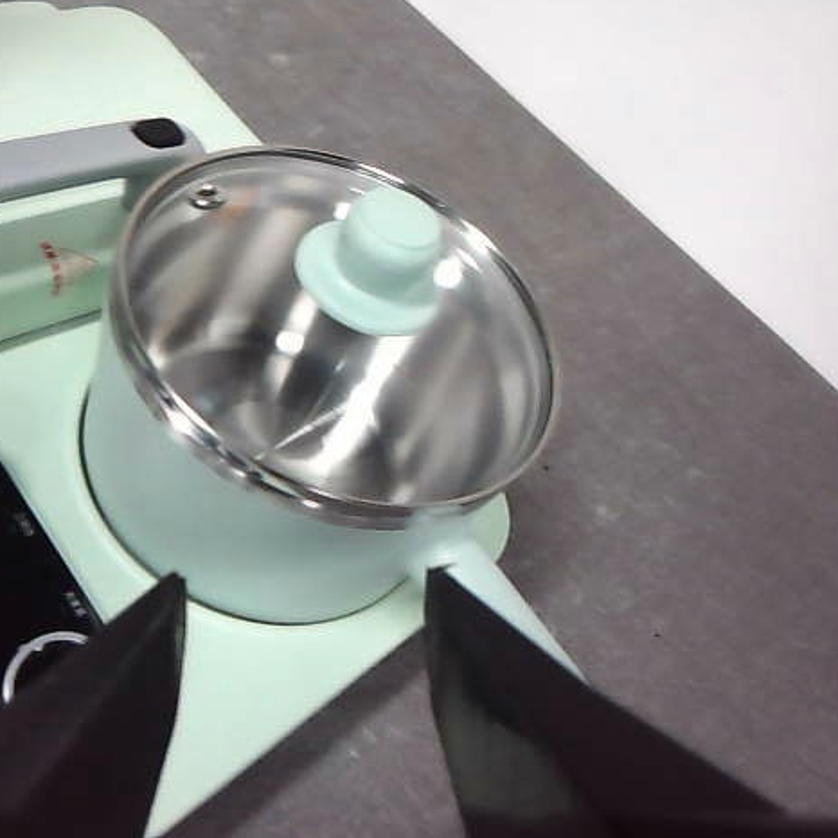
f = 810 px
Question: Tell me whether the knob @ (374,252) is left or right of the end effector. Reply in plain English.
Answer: To reach the knob @ (374,252), the hand has to go right.

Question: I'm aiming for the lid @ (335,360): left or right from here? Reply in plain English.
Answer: The lid @ (335,360) is positioned to the gripper's right.

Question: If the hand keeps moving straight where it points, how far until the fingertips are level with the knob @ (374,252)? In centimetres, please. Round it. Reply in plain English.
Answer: The approach depth from the fingertips to the knob @ (374,252) is about 14cm.

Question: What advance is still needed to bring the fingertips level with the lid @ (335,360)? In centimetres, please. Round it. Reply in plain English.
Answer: To be level with the lid @ (335,360), the gripper must still advance 16cm.

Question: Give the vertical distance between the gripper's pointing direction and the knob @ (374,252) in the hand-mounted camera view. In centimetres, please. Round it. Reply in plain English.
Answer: Seen from the wrist camera, the knob @ (374,252) sits off the gripper axis vertically, at 3cm up.

